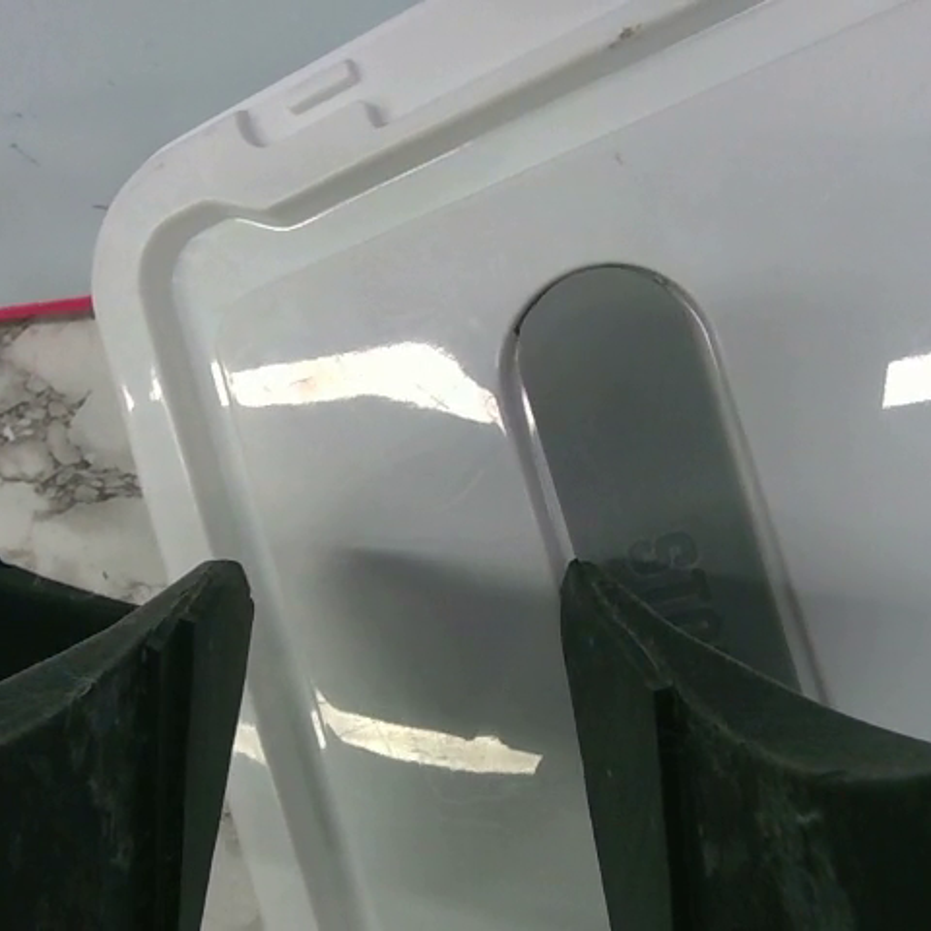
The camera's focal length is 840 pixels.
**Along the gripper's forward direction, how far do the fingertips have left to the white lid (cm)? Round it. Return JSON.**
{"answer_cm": 4}

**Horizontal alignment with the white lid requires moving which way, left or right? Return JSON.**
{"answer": "right"}

